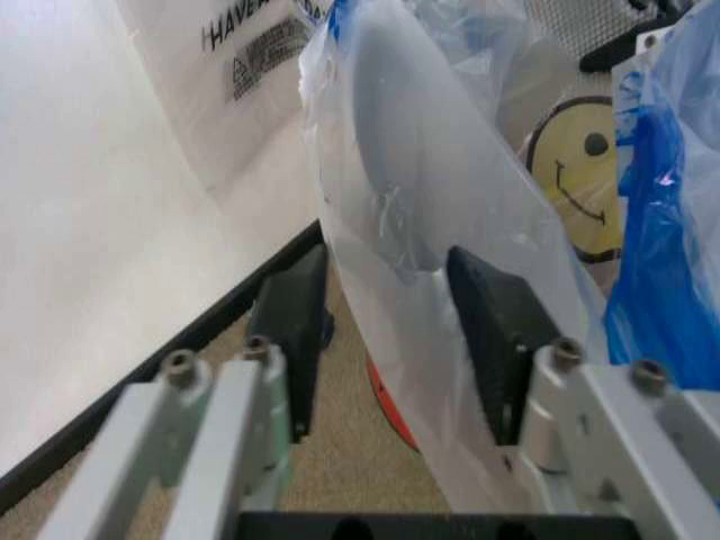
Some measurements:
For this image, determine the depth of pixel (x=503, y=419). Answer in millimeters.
about 101 millimeters
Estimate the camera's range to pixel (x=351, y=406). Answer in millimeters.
about 527 millimeters
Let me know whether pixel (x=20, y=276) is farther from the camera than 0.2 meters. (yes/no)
yes
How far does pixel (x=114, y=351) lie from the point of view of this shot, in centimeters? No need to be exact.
about 50 centimeters
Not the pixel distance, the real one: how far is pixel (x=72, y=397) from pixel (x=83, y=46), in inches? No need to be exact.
about 14 inches
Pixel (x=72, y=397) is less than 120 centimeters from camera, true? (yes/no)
yes
